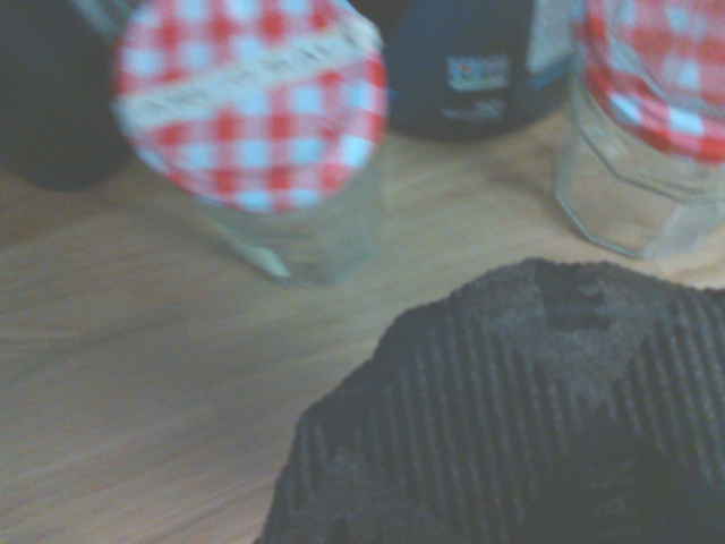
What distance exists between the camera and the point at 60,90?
9.59 inches

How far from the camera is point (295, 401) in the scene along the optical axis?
0.865 feet

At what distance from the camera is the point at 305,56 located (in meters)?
0.154

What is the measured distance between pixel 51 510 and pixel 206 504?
2.28 inches

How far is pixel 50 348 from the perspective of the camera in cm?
27.9

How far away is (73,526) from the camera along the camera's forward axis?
0.854 feet

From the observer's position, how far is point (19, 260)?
0.958ft

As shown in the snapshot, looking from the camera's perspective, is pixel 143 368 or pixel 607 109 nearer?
pixel 607 109

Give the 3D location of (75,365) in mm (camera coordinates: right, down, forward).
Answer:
(-115, 40, 276)

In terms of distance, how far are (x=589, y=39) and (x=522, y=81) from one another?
76 mm

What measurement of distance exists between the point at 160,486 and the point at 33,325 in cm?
8.5

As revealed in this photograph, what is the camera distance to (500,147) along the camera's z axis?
285 millimetres

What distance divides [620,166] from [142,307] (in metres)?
0.188

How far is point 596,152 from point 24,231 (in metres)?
0.233

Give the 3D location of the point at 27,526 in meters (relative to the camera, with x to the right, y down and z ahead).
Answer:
(-0.127, 0.098, 0.261)

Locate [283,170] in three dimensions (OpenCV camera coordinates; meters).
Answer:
(-0.018, -0.021, 0.151)

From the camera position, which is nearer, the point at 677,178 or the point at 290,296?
the point at 677,178

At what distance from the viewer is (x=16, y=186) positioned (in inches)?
11.98

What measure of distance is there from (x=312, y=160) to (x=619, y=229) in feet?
0.454

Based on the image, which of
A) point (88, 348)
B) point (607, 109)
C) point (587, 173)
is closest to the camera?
point (607, 109)

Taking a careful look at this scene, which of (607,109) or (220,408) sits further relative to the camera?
(220,408)

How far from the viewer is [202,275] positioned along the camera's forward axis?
282 millimetres

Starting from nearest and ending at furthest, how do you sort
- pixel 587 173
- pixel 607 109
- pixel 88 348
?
1. pixel 607 109
2. pixel 587 173
3. pixel 88 348
